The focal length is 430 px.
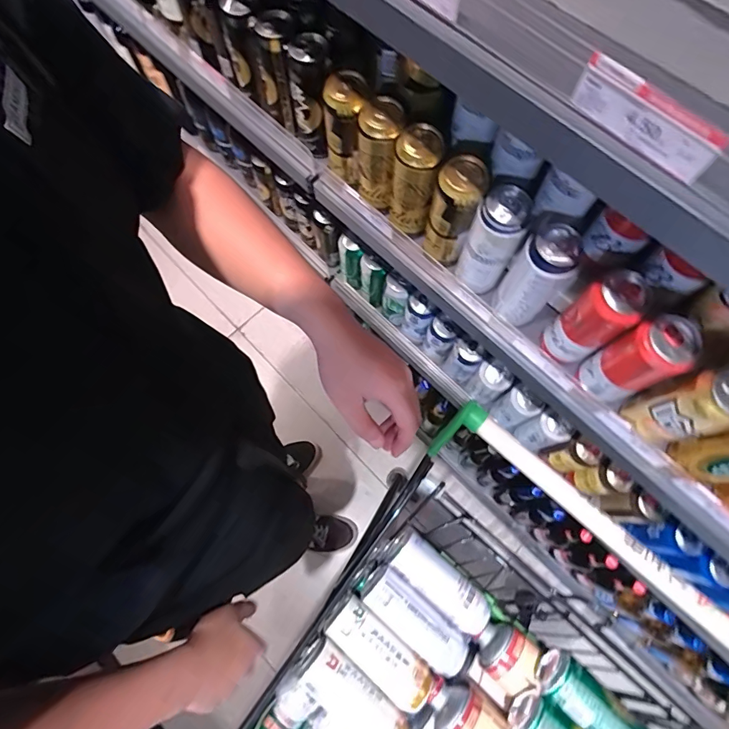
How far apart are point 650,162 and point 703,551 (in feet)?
2.353

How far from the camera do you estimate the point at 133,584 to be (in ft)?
1.038

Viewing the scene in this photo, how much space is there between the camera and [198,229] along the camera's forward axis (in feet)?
1.375

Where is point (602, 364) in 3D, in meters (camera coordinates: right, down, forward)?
(0.301, 0.000, 0.542)

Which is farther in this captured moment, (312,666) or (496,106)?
(312,666)

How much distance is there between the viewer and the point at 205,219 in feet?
1.349

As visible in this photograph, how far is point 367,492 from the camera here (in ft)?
4.744

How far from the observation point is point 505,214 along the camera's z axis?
51.0cm

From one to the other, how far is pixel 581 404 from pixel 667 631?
0.802 meters

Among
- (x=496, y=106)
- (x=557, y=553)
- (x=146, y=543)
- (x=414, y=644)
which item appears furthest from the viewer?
(x=557, y=553)

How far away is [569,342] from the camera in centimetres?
56.6

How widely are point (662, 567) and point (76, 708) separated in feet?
1.953

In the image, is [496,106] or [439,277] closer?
[496,106]

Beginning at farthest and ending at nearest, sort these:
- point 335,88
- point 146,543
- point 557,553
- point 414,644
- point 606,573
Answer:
point 557,553 → point 606,573 → point 414,644 → point 335,88 → point 146,543

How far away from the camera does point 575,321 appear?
0.537m

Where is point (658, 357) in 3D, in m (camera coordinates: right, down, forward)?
(0.314, -0.007, 0.458)

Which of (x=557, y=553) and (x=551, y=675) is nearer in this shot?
(x=551, y=675)

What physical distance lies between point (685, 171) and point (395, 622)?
64.2 cm

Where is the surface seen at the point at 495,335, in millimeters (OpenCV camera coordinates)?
(196, -43, 644)

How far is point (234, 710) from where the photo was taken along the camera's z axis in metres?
1.310

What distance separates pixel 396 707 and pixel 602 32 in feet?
2.621

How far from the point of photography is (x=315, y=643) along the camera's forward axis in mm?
654

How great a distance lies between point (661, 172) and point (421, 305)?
574 millimetres
